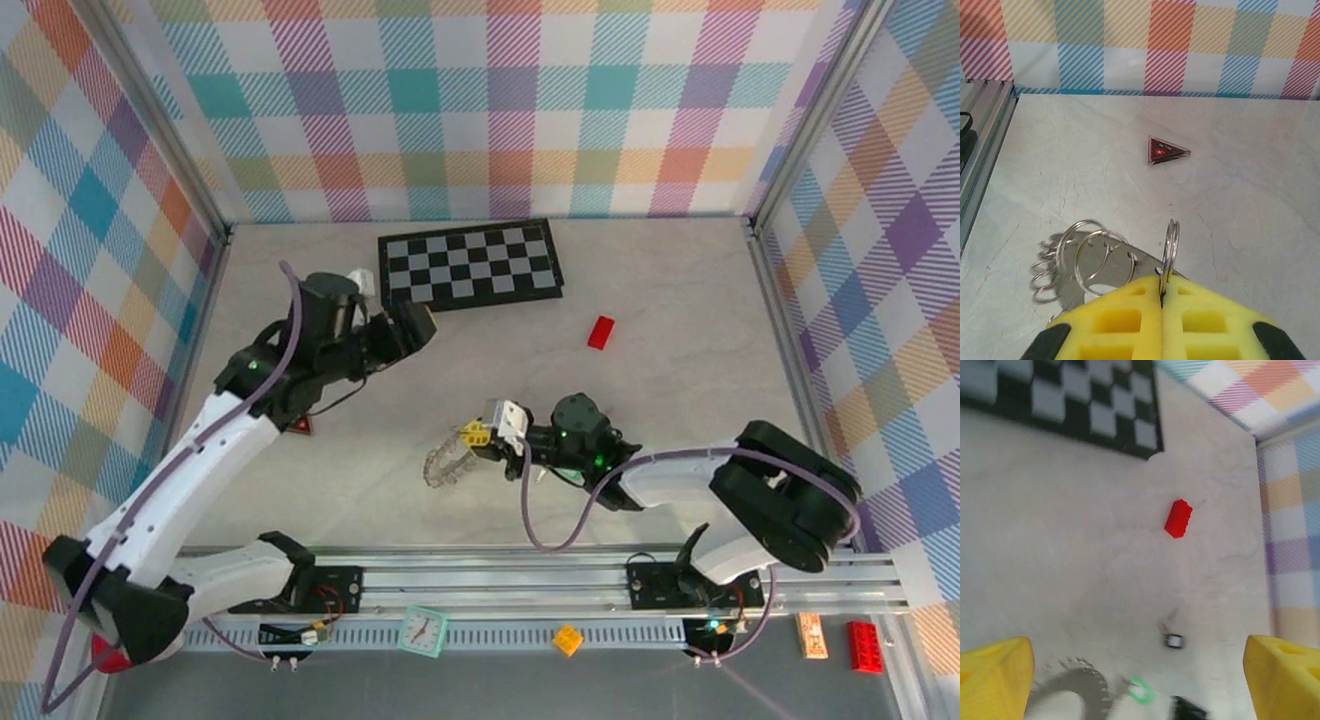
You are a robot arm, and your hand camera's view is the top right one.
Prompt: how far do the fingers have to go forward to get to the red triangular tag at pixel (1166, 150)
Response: 32.2 cm

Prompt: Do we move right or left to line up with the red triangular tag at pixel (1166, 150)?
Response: right

